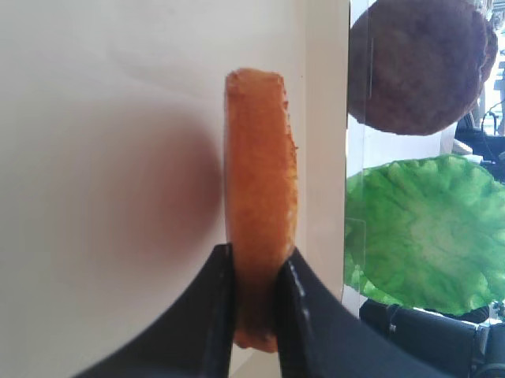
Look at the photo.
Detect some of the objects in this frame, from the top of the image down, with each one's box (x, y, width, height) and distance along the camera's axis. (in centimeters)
brown toy meat patty: [349, 0, 149, 135]; 23.2 cm
green toy lettuce: [345, 155, 160, 160]; 27.6 cm

